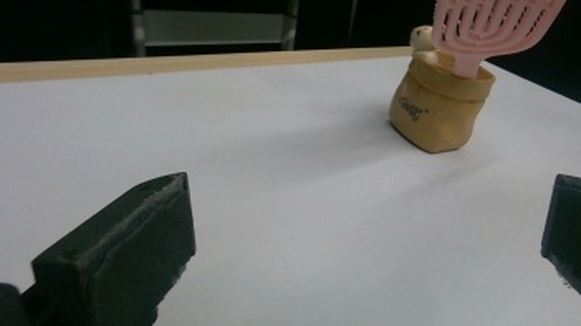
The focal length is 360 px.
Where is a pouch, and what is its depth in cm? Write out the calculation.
Location: (439, 103)
Edge pixels: (403, 79), (478, 111)
Span in pixels = sqrt((478 - 403)**2 + (111 - 79)**2) = 82 px
Physical span ~ 7.4 cm
Distance from the camera = focal length * physical span / span in pixels = 360 * 7.4 / 82 = 32.5 cm
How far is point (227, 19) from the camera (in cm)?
171.6
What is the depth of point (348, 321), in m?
0.179
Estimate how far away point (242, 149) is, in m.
0.285
